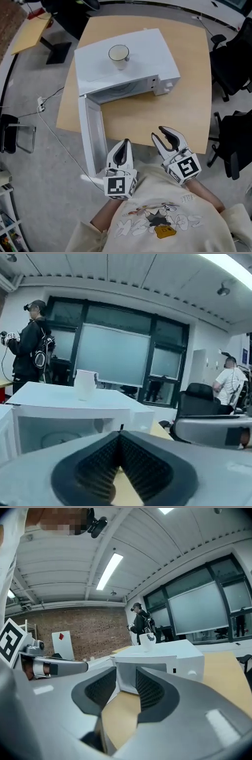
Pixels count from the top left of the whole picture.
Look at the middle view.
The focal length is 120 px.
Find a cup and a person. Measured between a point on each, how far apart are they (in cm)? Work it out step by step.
Cup: at (86, 384), depth ≈ 36.6 cm
Person: at (33, 342), depth ≈ 108.7 cm
Gap in the image plane ≈ 82.8 cm
Depth gap = 108.7 − 36.6 = 72.1 cm
Distance = √(gap in the image plane² + depth gap²) = √(82.8² + 72.1²) = 109.8 cm
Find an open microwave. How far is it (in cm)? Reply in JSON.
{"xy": [69, 423], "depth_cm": 52.8}
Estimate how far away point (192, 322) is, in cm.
248.6
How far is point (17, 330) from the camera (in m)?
2.071
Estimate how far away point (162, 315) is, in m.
2.556
